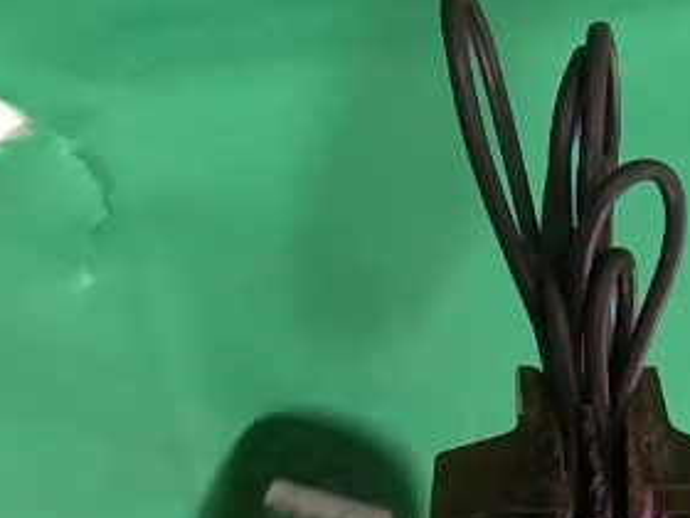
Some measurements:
lens-to-spot at pixel (311, 196) distance: 34.4cm
camera depth of the spot at pixel (237, 11): 33.4cm
sensor-to-spot at pixel (16, 45) distance: 31.8cm
